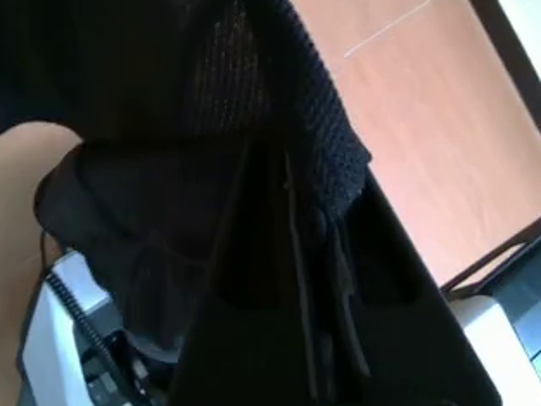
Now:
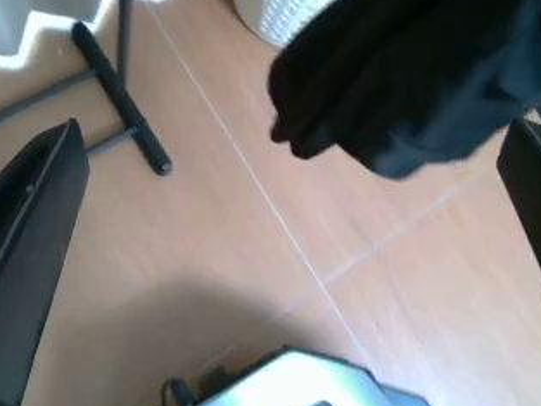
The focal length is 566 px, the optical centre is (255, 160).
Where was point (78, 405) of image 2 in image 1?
out of view
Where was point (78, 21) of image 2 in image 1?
out of view
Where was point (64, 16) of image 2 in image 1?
out of view
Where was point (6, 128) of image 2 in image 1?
out of view
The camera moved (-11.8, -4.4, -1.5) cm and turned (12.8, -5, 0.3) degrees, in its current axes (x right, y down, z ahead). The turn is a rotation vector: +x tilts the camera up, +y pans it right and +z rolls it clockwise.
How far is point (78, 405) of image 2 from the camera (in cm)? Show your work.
In image 1: out of view, so can't triangulate
Estimated depth ≈ 107.0 cm
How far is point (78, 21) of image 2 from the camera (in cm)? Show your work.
In image 1: out of view, so can't triangulate
Estimated depth ≈ 127.4 cm
